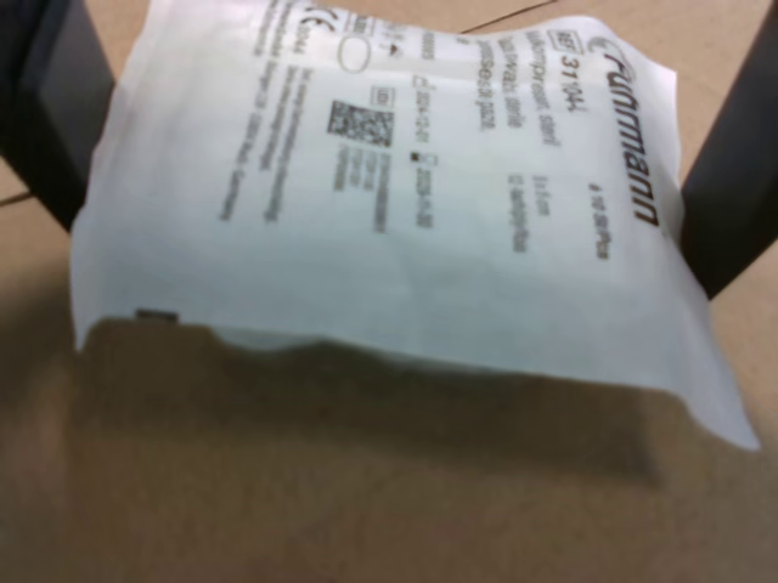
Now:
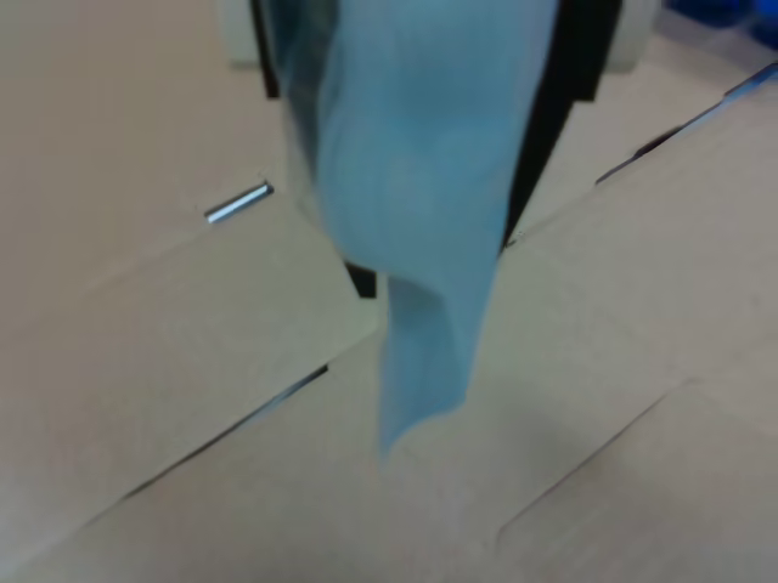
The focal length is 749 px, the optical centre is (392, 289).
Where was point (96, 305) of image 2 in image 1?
out of view
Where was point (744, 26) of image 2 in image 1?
out of view
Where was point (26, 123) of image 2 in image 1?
out of view
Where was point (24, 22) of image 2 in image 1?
out of view
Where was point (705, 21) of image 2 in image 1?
out of view
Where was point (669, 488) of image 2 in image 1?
out of view
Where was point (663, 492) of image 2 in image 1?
out of view
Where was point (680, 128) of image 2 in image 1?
out of view
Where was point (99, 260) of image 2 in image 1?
out of view
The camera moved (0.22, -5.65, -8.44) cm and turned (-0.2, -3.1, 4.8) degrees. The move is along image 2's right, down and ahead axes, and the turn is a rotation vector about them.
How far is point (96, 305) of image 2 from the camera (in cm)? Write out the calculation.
Same point in image 1: out of view, so can't triangulate
Depth: about 24.8 cm
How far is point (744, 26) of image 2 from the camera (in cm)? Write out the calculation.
Same point in image 1: out of view, so can't triangulate
Depth: about 34.2 cm
